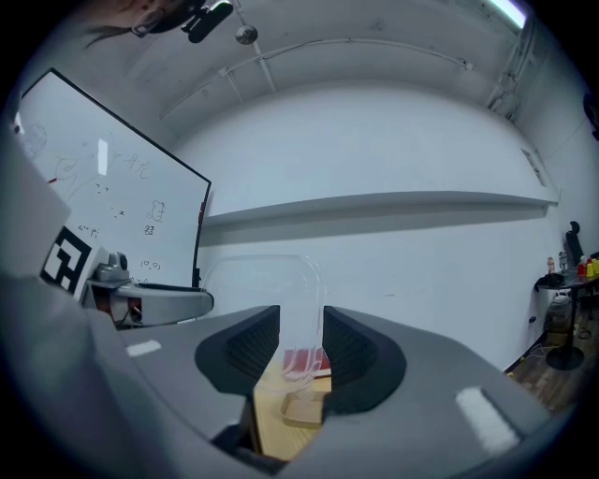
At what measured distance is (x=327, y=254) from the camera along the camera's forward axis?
2.421 feet

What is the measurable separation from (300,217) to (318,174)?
0.867 ft

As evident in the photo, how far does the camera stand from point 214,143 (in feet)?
3.47

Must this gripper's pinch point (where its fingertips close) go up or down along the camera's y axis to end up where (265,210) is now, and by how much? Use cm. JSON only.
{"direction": "up", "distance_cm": 19.4}

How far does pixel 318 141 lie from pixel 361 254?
0.71 m

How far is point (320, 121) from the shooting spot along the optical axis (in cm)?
83.6

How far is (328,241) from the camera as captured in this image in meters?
0.76

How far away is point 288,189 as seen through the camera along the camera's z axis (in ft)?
2.34

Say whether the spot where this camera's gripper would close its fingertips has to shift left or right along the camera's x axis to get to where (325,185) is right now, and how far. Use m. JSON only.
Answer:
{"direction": "right", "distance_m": 0.120}

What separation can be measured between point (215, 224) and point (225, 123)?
1.18 m

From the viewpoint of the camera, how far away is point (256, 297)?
2.449 ft

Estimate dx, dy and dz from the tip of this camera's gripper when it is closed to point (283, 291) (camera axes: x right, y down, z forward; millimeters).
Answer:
(-98, 246, 622)

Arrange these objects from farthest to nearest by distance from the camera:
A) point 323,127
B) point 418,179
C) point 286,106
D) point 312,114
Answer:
1. point 286,106
2. point 312,114
3. point 323,127
4. point 418,179

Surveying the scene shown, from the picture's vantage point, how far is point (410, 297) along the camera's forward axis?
583 mm

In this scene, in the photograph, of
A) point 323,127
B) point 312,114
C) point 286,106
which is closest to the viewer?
point 323,127

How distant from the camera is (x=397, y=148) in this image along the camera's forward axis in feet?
2.15

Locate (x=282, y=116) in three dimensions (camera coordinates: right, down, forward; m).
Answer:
(-0.167, -0.983, 0.948)

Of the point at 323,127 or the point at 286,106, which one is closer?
the point at 323,127

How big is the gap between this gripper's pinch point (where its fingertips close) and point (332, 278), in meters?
0.64

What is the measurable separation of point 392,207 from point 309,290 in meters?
0.66

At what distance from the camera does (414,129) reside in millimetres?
673

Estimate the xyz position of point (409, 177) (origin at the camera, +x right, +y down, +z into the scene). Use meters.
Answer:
(0.551, -0.304, 0.595)

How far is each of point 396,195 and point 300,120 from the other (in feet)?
2.83

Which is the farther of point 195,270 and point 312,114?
point 312,114

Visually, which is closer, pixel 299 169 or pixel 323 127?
pixel 299 169

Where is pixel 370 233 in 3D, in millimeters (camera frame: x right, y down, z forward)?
(364, -15, 719)

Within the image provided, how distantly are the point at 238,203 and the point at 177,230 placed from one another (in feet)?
1.18
